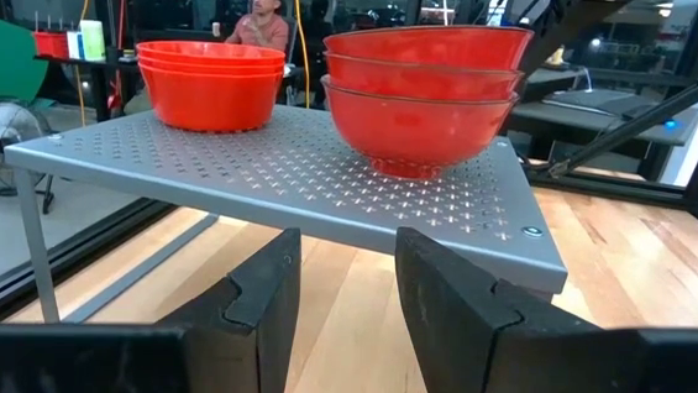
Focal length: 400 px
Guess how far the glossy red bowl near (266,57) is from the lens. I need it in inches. 13.9
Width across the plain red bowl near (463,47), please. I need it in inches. 0.7
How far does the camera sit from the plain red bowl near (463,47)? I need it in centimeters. 19.9
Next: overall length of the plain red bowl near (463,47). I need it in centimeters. 10.9
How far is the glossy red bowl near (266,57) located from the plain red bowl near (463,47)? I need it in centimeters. 19.9
